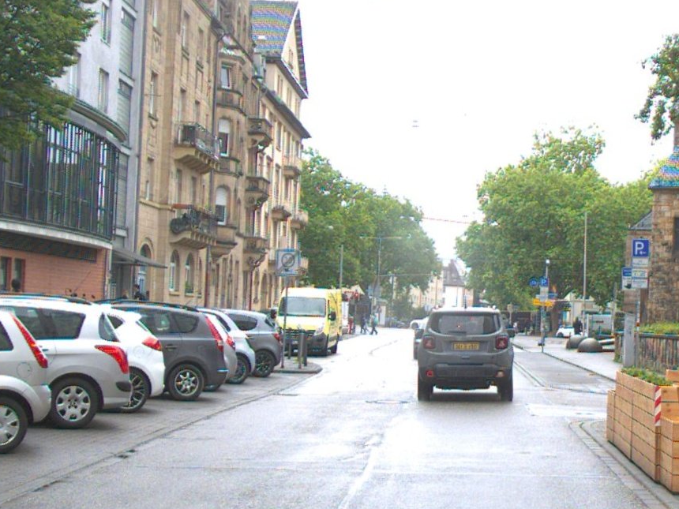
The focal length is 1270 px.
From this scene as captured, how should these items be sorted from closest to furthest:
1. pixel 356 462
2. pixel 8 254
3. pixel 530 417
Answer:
pixel 356 462 → pixel 530 417 → pixel 8 254

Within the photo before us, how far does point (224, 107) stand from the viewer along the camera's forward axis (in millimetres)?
71831

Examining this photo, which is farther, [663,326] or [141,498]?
[663,326]

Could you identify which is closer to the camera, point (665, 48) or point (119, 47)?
point (665, 48)

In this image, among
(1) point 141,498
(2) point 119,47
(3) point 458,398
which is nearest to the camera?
(1) point 141,498

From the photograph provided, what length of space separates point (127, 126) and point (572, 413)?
3749 centimetres

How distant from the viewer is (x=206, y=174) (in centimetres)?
6610

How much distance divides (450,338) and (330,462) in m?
9.34

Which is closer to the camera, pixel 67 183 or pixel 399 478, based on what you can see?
pixel 399 478

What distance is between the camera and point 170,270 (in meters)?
60.2

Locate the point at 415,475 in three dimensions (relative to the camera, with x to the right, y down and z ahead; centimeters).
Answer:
(76, 212, 1276)

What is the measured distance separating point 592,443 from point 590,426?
2342mm

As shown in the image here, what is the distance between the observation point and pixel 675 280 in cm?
5170

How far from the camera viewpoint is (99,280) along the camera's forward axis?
50334 mm

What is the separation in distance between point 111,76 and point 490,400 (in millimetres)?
31425

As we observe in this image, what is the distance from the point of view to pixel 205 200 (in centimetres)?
7001

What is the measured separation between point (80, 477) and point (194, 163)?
51.2 m

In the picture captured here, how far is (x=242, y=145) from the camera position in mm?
80862

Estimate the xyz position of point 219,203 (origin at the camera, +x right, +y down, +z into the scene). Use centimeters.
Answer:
(-659, -262, 7180)

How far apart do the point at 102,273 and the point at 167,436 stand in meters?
35.0

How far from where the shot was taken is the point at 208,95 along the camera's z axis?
69.5m

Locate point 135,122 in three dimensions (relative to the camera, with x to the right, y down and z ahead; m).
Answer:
(-8.53, -5.28, 55.26)

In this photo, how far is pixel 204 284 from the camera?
70421 millimetres
